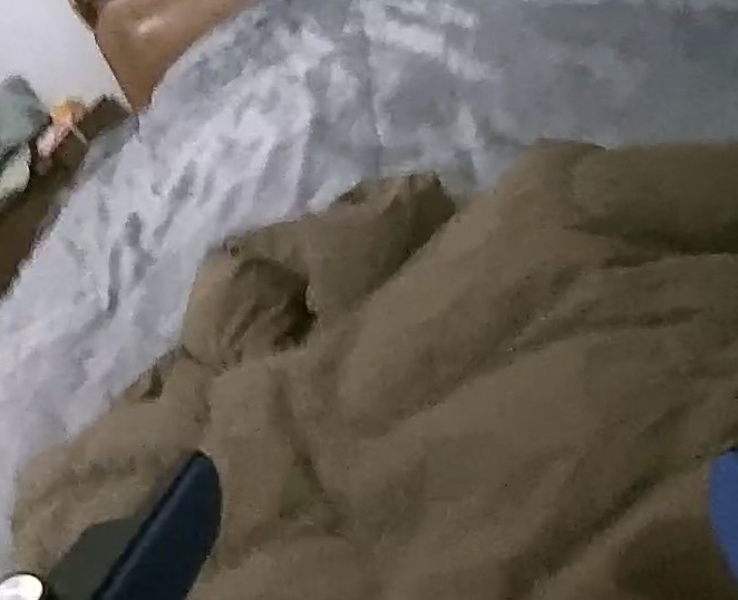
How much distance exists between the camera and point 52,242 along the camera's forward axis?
1289 mm

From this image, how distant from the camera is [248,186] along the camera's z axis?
0.835 metres

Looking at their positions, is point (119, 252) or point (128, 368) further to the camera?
point (119, 252)

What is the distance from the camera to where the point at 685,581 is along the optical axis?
0.154 metres

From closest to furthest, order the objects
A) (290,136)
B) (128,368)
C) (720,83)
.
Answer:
1. (720,83)
2. (128,368)
3. (290,136)

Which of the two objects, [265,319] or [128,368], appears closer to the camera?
[265,319]

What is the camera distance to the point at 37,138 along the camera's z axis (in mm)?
2002

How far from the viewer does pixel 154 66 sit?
192.9 centimetres

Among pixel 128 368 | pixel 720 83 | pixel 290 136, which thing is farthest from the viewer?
pixel 290 136

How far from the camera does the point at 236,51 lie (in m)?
1.413

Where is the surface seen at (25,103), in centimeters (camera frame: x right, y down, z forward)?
(-122.1, -65.8, 212.2)

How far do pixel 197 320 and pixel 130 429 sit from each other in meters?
0.117

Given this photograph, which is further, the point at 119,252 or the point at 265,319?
the point at 119,252

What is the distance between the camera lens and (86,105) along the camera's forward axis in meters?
2.137

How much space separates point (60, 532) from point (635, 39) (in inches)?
22.56

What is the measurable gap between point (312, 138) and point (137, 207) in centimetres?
37.4

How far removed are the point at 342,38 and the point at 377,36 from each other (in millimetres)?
113

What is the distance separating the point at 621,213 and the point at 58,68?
7.705 feet

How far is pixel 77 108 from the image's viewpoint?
208.4 centimetres

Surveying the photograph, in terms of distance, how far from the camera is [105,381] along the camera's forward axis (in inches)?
25.26

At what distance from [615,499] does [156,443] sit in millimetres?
240

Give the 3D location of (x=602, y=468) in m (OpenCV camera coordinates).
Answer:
(0.061, 0.046, 0.172)

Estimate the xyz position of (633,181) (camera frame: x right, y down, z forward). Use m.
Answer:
(0.098, -0.044, 0.240)
